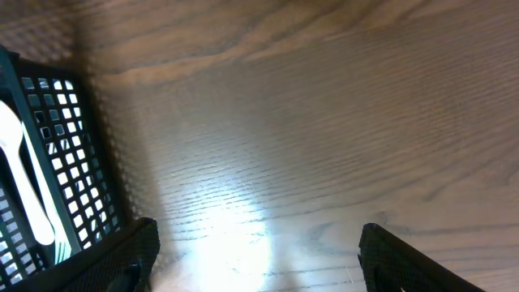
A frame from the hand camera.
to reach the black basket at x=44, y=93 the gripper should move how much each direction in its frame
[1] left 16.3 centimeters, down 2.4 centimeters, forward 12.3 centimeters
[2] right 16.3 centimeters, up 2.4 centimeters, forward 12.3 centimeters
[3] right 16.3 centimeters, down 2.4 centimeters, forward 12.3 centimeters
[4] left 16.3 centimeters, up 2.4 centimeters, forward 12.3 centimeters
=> 4
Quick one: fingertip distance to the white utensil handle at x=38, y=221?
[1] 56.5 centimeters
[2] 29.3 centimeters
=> 2
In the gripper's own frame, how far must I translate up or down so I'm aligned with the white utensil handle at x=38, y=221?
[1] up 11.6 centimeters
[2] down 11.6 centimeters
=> 2
